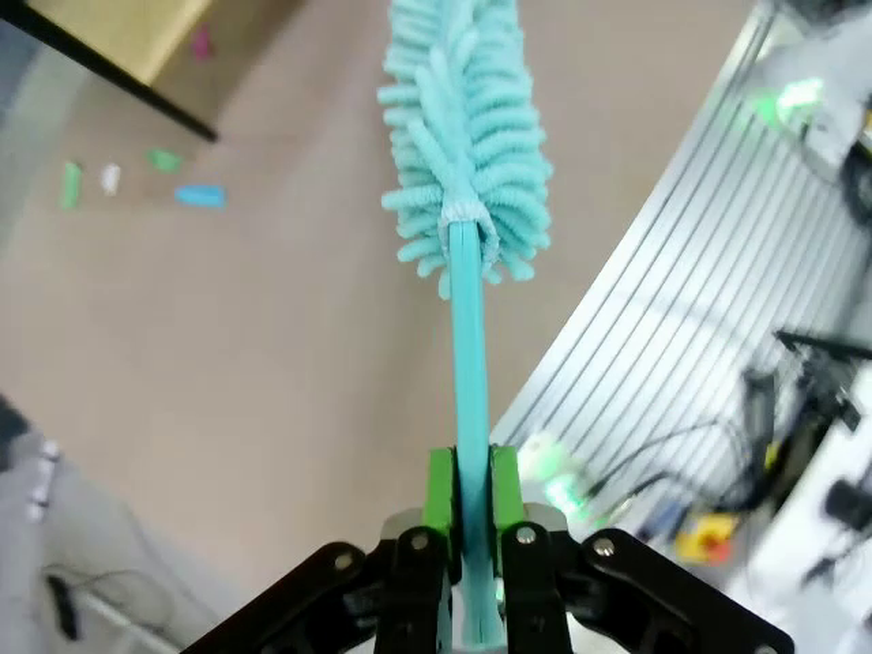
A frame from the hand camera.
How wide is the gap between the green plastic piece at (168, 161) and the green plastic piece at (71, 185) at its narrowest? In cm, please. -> approximately 9.3 centimetres
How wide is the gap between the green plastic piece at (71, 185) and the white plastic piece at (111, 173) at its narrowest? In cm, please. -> approximately 3.1 centimetres
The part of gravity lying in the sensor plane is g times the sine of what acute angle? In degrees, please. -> approximately 9°
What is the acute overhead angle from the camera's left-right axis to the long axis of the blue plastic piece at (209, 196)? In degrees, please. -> approximately 5°
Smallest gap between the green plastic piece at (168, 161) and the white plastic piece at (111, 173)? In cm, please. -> approximately 3.5 centimetres
